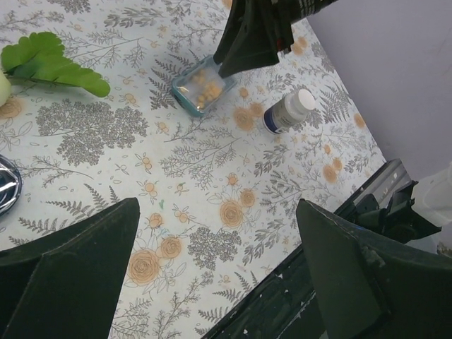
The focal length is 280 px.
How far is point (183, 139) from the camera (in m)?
0.411
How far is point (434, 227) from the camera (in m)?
0.420
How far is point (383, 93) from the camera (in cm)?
67.9
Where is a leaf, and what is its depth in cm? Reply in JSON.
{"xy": [44, 44], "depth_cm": 34.0}
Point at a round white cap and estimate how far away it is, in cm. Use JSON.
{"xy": [305, 102], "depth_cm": 44.4}
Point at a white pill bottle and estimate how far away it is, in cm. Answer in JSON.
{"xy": [291, 111], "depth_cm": 45.4}
